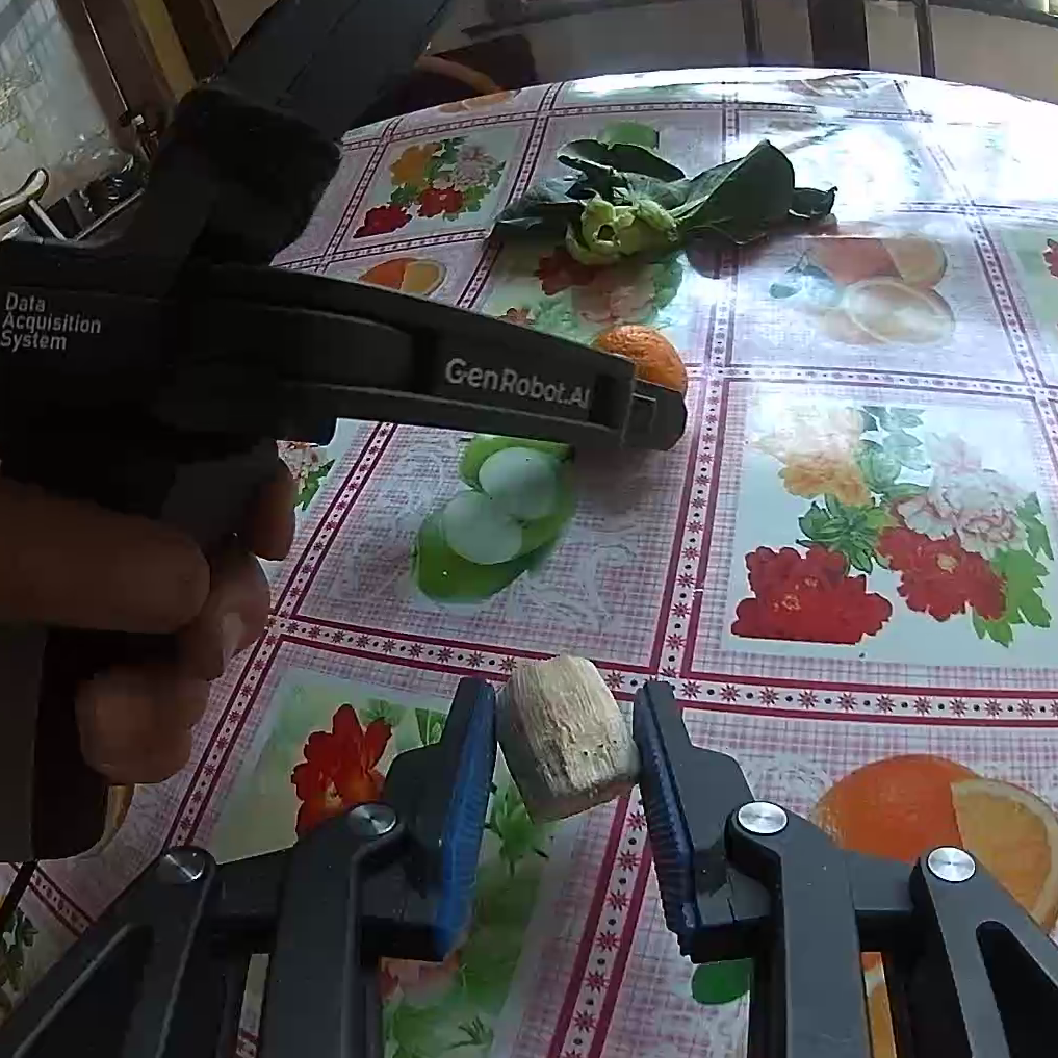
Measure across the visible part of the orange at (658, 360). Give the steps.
Physical span: about 3.1 cm
Endpoints: (610, 327), (686, 379)
Span in pixels = sqrt((686 - 610)^2 + (379 - 327)^2) = 92 px
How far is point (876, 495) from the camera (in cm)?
17.2
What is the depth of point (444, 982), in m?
0.113
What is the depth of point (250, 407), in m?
0.083
